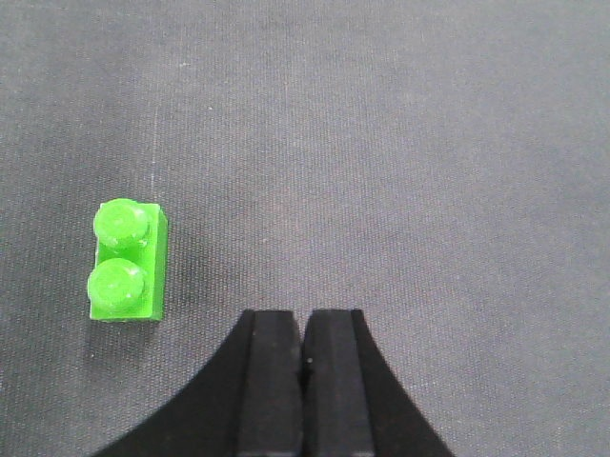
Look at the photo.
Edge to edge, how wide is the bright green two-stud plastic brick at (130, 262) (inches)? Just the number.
1.6
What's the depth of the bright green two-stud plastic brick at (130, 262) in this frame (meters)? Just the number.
0.246
